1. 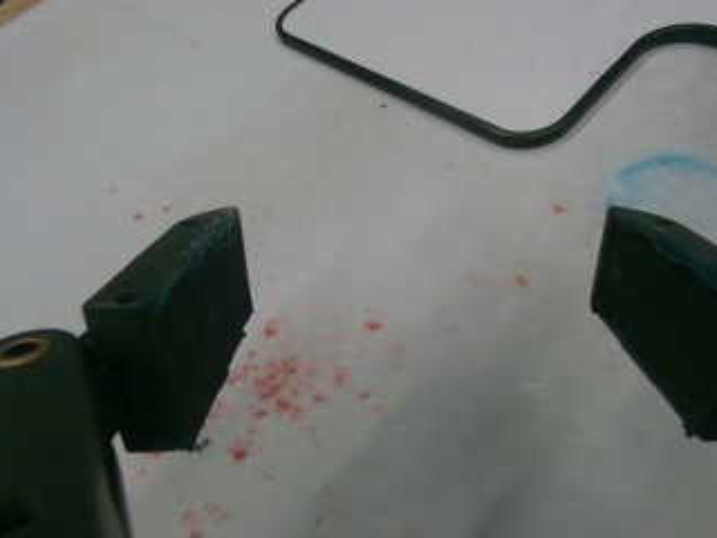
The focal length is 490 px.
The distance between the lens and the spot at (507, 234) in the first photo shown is 0.149 meters.
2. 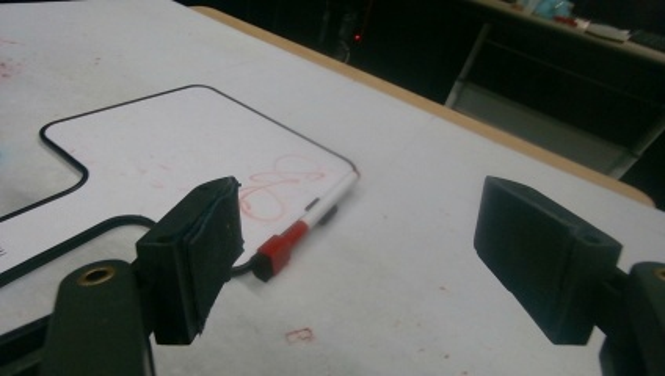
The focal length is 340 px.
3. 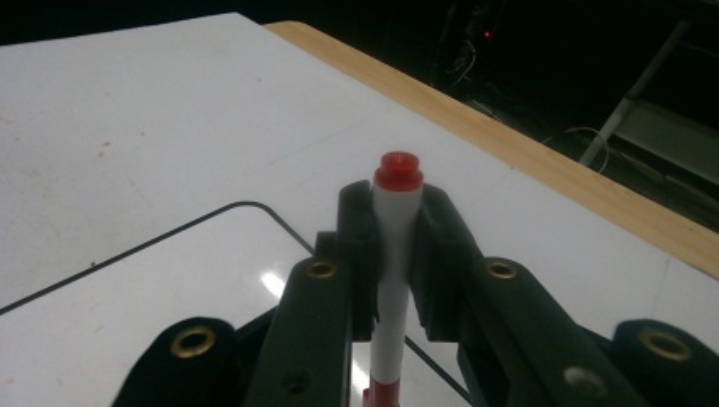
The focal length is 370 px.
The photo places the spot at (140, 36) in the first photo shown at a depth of 0.275 meters.
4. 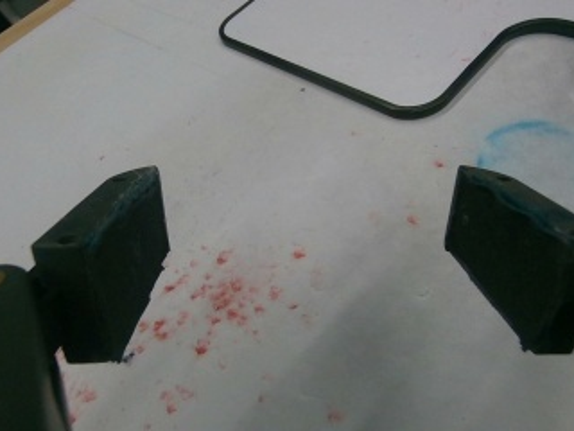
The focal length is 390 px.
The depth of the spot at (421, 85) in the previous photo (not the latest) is 0.435 meters.
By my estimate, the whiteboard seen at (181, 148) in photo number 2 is 0.273 meters from the camera.
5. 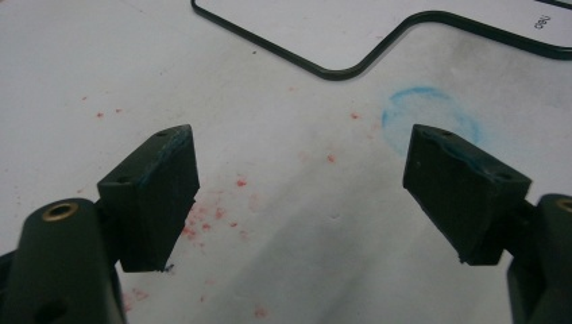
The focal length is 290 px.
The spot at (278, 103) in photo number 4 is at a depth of 0.204 meters.
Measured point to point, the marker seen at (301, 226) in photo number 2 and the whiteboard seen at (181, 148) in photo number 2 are 0.124 meters apart.
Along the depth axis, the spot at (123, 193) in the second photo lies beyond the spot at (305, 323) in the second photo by 0.040 meters.
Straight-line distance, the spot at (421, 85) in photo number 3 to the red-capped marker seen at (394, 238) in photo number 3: 0.380 meters.
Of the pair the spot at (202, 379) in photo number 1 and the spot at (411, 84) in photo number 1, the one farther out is the spot at (411, 84) in photo number 1.
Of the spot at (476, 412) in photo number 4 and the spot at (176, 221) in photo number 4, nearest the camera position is the spot at (476, 412) in photo number 4.
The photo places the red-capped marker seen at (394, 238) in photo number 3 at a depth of 0.091 meters.
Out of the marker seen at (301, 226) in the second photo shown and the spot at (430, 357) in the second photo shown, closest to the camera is the spot at (430, 357) in the second photo shown.
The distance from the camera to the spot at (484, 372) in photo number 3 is 0.067 meters.
